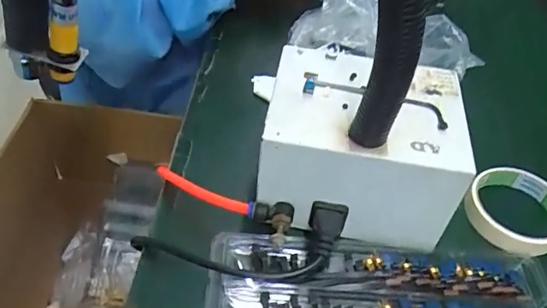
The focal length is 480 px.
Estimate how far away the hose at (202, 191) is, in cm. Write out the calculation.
Endpoints: (155, 170), (249, 213)
Actual size ≈ 9.1 cm
Size in the image = √((249 − 155)² + (213 − 170)²) = 103 px
Depth = focal length × actual size ÷ size in the image = 480 × 9.1 ÷ 103 = 42.4 cm
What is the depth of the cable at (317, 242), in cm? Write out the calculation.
Endpoints: (136, 249), (348, 209)
Actual size ≈ 16.9 cm
Size in the image = √((348 − 136)² + (249 − 209)²) = 216 px
Depth = focal length × actual size ÷ size in the image = 480 × 16.9 ÷ 216 = 37.6 cm
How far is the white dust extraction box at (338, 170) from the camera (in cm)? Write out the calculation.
Endpoints: (258, 164), (475, 164)
Actual size ≈ 18.9 cm
Size in the image = 475 − 258 = 217 px
Depth = focal length × actual size ÷ size in the image = 480 × 18.9 ÷ 217 = 41.8 cm
